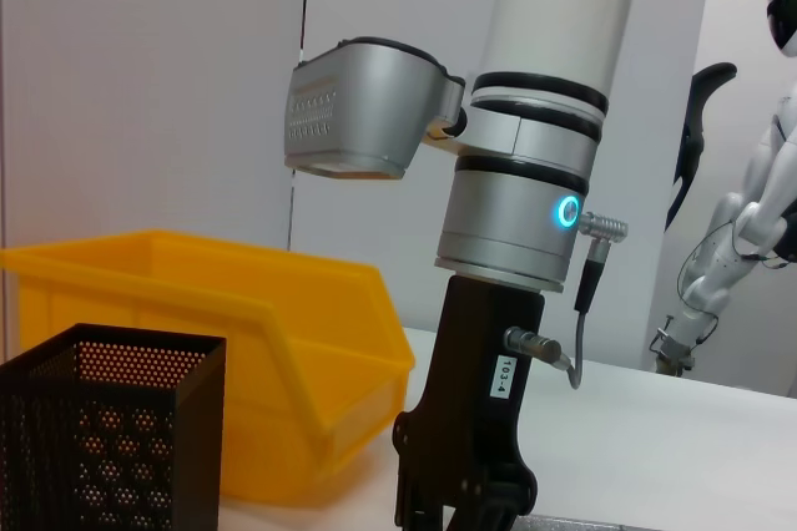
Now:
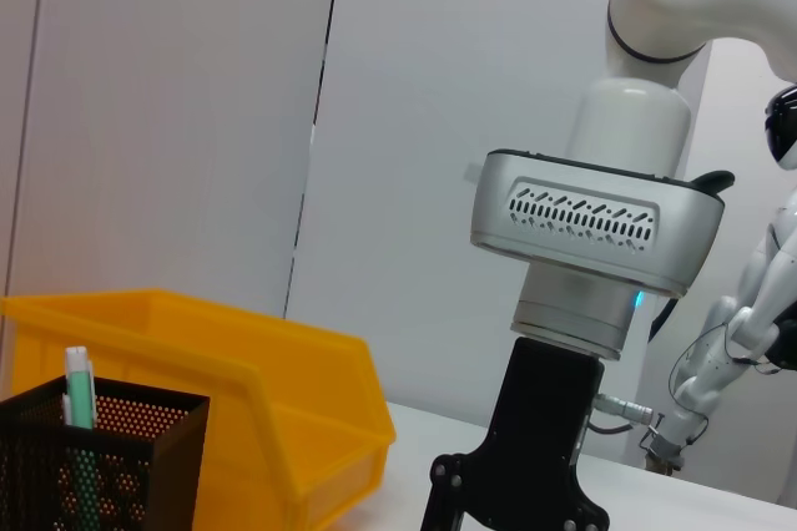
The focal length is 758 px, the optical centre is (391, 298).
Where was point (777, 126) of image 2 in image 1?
[779, 11]
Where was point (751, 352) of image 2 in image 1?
[759, 247]
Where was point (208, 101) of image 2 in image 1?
[190, 26]
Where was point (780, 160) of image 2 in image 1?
[783, 47]
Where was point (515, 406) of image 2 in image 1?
moved
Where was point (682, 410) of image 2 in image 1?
[691, 311]
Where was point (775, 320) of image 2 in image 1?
[782, 214]
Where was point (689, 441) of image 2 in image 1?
[698, 341]
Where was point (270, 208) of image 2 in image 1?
[264, 137]
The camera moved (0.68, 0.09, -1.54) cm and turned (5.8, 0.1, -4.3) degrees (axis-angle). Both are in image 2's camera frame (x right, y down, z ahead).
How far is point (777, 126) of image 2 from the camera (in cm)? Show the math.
Same point in image 1: (779, 11)
Lens distortion: small
Corrected for the turn = (779, 11) rotated by (-5.8, -0.1, 4.3) degrees = (783, 124)
Shift in x = 783 - 777 = 6 px, too small to triangulate
Estimated depth ≈ 181.5 cm
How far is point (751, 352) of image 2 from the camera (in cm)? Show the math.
Same point in image 1: (759, 247)
Lens distortion: small
Corrected for the turn = (759, 247) rotated by (-5.8, -0.1, 4.3) degrees = (757, 351)
Shift in x = 757 - 751 = 6 px, too small to triangulate
Estimated depth ≈ 173.9 cm
